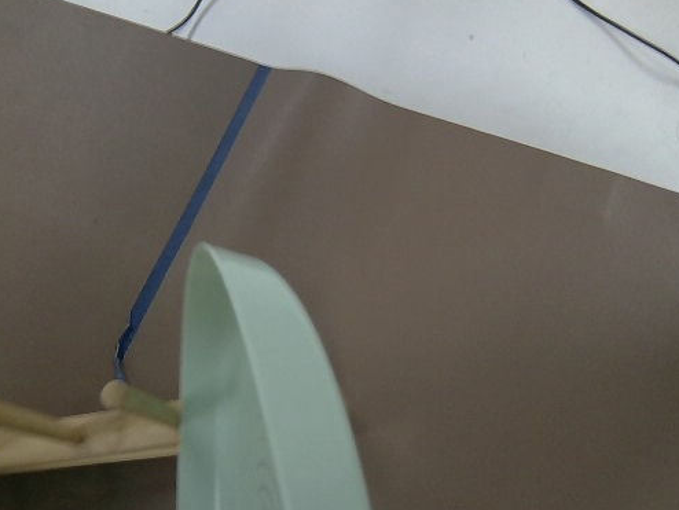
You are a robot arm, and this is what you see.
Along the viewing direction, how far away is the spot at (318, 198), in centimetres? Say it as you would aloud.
Forty-one centimetres.

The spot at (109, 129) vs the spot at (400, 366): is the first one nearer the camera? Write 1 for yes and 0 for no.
0

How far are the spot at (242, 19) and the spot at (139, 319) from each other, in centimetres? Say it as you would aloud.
Thirty-two centimetres.

